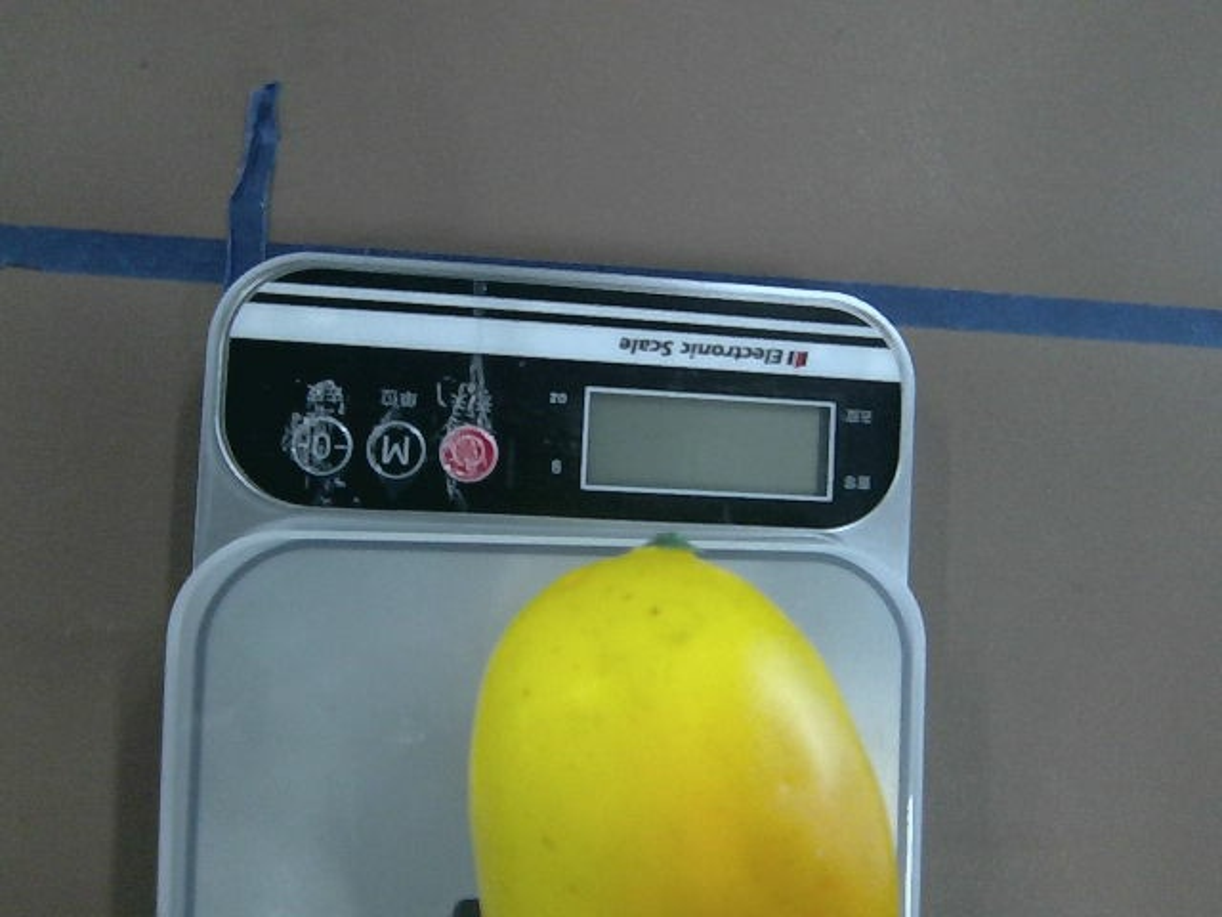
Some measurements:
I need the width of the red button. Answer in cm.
Roughly 1.1 centimetres.

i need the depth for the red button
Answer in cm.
It's roughly 17.8 centimetres from the lens.

